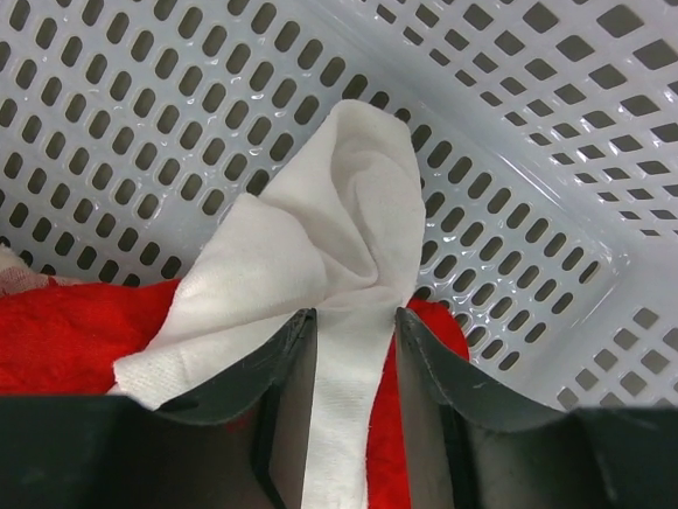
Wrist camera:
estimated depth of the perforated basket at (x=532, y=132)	14.4 centimeters
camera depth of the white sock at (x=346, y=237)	14.8 centimeters
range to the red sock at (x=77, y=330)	14.4 centimeters
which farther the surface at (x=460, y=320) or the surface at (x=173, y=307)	the surface at (x=460, y=320)
